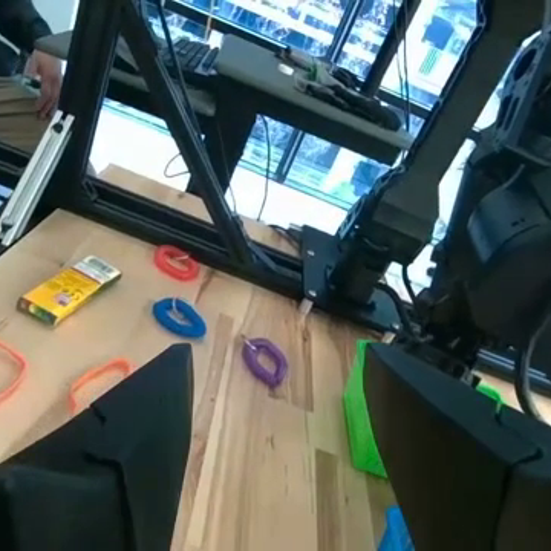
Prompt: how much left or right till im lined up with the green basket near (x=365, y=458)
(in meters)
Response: 0.089 to the right

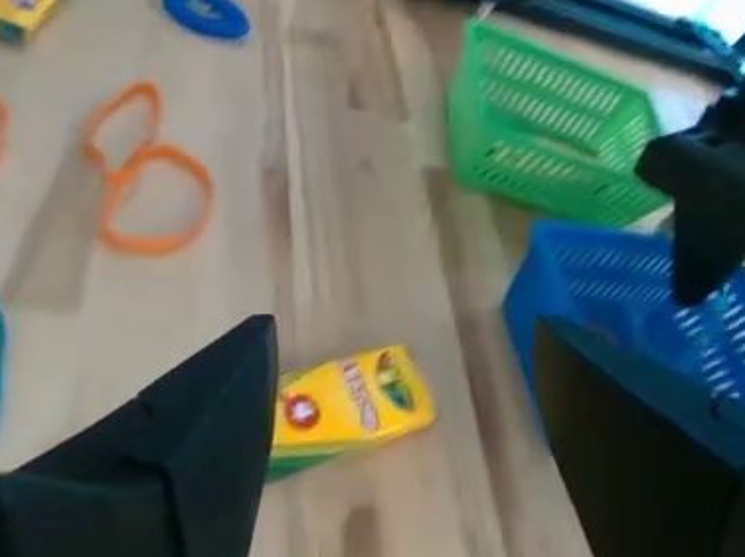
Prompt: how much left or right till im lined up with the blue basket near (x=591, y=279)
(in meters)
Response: 0.123 to the right

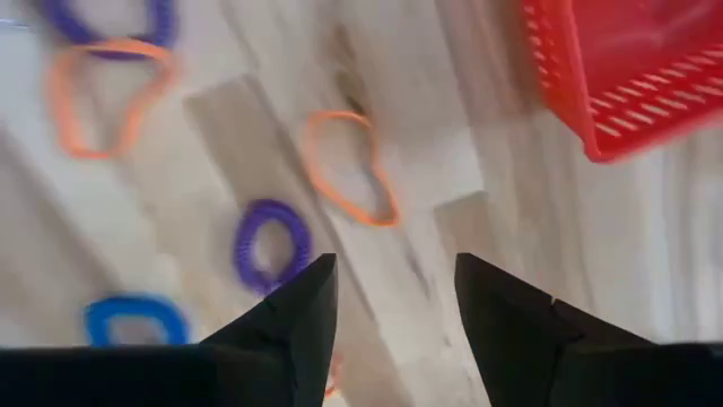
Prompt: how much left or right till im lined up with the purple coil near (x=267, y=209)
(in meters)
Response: 0.066 to the left

